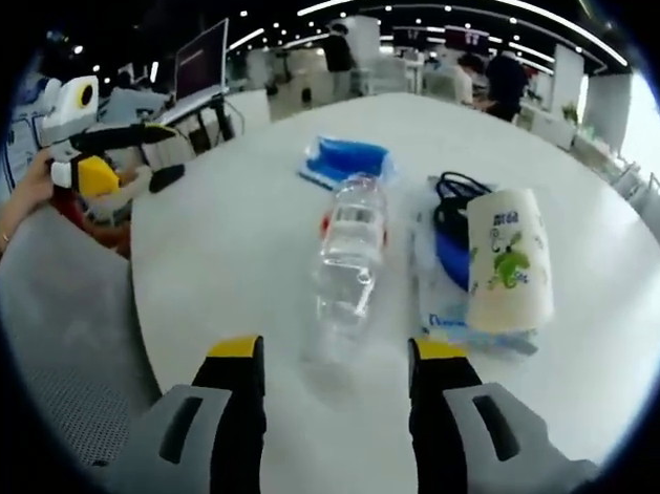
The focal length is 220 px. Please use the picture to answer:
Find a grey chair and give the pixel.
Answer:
(68, 309)

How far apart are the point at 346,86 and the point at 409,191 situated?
3467 mm

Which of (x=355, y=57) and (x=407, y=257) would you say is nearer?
(x=407, y=257)

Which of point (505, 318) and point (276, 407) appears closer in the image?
point (505, 318)

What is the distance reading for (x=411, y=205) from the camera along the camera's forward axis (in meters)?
0.244

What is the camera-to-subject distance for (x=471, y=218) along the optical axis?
121mm

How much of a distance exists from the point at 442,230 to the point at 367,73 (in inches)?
115.75

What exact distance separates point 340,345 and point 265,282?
0.281 ft

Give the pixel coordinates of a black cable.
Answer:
(456,194)

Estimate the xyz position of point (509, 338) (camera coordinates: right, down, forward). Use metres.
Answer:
(0.123, 0.064, 0.106)

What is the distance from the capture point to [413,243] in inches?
7.88

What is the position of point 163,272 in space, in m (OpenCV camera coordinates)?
(-0.197, 0.031, 0.207)

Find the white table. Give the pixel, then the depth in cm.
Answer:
(236,247), 22.4 cm

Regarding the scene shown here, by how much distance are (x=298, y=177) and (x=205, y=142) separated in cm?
154.1

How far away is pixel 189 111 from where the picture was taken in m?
0.406

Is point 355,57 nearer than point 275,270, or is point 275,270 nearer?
point 275,270

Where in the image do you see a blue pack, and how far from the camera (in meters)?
(346, 163), 0.284 meters

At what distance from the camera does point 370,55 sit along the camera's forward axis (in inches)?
97.01

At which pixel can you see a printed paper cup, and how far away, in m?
(507, 257), 0.093 m

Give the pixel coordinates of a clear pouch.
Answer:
[448,309]

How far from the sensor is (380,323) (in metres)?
0.154

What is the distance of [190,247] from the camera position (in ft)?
0.760

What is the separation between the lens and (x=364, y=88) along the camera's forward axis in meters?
2.379
